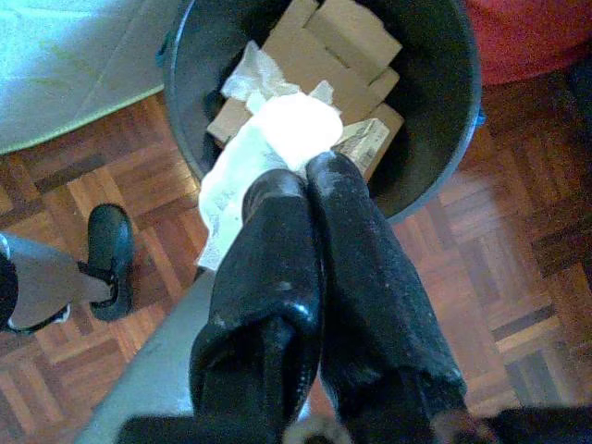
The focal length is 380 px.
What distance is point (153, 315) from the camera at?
66.7 cm or so.

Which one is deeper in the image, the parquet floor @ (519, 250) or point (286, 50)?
The parquet floor @ (519, 250) is the more distant one.

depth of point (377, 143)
43.6 cm or so.

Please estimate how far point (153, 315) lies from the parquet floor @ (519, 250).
About 68.7 cm, straight-line.

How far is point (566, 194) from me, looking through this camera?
Depth: 69.2 cm.

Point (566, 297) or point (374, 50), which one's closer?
Point (374, 50) is nearer the lens.

